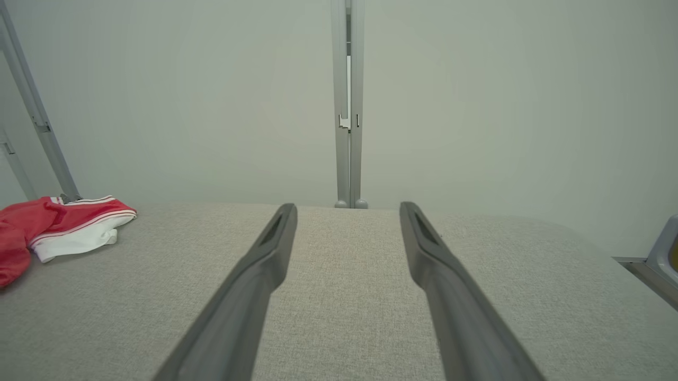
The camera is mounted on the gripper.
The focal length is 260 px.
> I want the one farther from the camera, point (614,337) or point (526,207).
Point (526,207)
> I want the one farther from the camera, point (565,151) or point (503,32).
Point (565,151)
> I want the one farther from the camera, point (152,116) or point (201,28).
Point (152,116)
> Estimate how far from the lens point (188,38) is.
23.5 inches
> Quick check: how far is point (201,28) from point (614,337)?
33.3 inches
